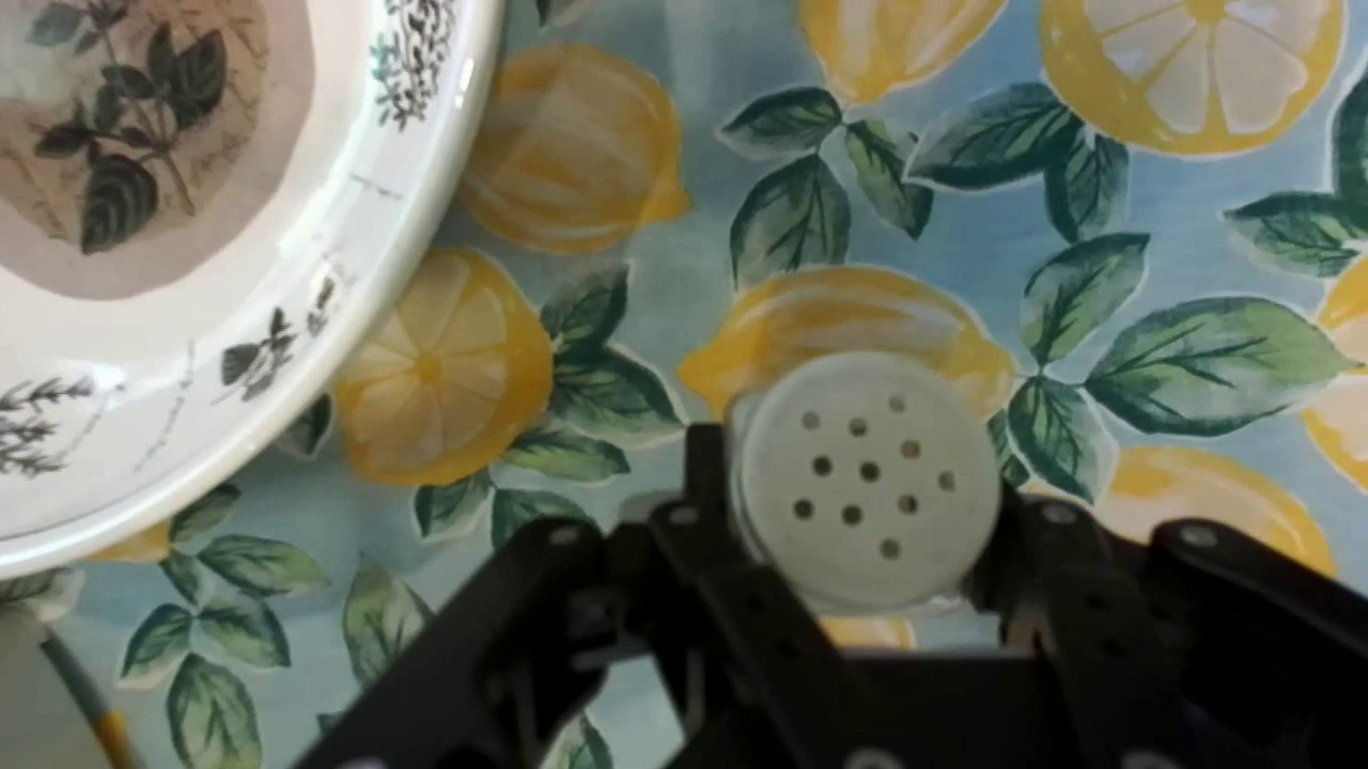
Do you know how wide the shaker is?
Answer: 4.7 cm
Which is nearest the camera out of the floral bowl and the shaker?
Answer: the shaker
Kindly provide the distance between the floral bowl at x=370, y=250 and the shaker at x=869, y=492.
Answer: 12.8 cm
